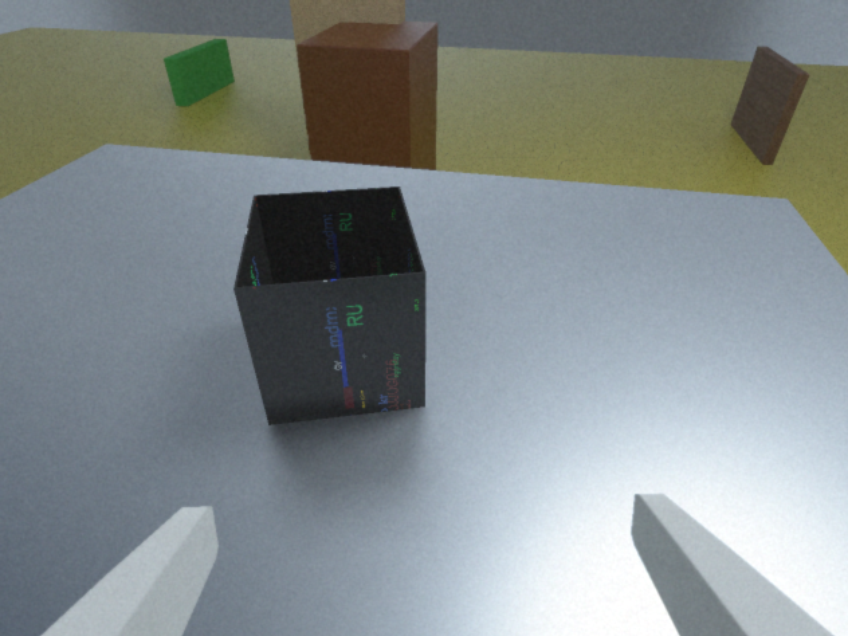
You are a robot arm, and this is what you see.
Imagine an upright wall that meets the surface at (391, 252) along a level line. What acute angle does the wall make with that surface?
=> 0°
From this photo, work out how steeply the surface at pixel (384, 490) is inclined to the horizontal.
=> 0°
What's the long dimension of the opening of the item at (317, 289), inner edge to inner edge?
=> 124 mm
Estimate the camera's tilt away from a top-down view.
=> 53°
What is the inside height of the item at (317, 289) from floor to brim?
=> 113 mm
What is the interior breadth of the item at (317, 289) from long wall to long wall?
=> 108 mm
